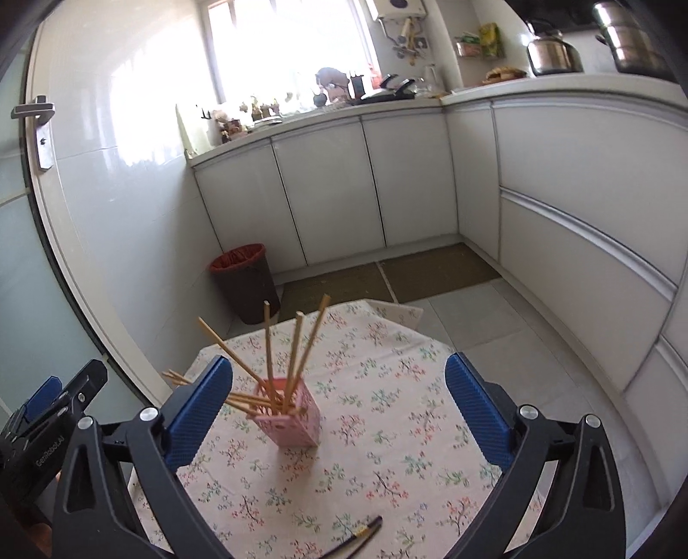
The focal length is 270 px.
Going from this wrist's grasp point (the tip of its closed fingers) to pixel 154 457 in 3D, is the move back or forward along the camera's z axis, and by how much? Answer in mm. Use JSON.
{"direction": "back", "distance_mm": 85}

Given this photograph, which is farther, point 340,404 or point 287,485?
point 340,404

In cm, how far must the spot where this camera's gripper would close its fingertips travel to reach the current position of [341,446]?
30.0

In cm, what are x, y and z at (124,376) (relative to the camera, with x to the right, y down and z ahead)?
(-44.7, 19.3, 39.0)

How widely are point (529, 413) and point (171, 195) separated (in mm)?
1139

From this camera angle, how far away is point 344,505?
260 millimetres

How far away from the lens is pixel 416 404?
379 mm

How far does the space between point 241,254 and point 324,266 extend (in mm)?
424

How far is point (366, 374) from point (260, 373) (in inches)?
8.65

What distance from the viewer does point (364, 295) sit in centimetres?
115.5

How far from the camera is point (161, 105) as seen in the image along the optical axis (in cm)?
74.7

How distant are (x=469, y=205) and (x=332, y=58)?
1338 mm

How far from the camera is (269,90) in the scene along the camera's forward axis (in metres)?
1.373

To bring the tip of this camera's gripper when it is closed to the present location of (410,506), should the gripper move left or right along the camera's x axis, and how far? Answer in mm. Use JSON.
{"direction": "right", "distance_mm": 90}

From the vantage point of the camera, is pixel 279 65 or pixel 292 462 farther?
pixel 279 65

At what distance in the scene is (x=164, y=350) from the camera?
67.5 cm

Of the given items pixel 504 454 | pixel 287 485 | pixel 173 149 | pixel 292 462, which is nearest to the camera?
pixel 504 454

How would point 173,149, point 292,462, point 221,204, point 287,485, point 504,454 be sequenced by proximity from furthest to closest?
point 221,204, point 173,149, point 292,462, point 287,485, point 504,454

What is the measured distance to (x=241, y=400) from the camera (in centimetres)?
31.5

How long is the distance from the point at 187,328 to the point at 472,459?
0.927 m

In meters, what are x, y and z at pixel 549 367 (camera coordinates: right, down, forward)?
(0.630, 0.252, 0.580)

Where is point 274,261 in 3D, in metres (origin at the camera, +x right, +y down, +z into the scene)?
(-0.328, -0.113, 1.311)

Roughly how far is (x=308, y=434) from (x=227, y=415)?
0.657ft

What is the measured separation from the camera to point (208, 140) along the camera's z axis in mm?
1185

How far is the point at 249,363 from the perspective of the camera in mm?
540

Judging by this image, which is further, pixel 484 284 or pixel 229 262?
pixel 229 262

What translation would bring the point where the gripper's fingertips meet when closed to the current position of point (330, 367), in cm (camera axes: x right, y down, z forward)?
(-1.9, 12.5, 36.5)
